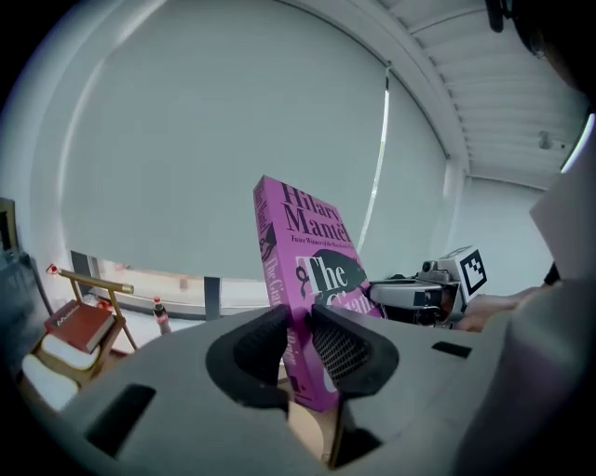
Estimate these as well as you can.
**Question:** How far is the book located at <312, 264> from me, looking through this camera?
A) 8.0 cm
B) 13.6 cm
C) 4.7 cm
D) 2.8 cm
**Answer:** B) 13.6 cm

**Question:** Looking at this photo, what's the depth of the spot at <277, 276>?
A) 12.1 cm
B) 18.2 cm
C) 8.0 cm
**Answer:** A) 12.1 cm

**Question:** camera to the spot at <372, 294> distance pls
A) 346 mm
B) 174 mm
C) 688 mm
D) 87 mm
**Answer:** B) 174 mm

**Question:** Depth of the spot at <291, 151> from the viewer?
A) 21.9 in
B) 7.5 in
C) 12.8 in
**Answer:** A) 21.9 in

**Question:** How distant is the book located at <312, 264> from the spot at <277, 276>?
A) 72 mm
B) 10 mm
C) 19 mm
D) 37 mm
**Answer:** D) 37 mm

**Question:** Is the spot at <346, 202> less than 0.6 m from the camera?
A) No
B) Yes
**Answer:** A) No

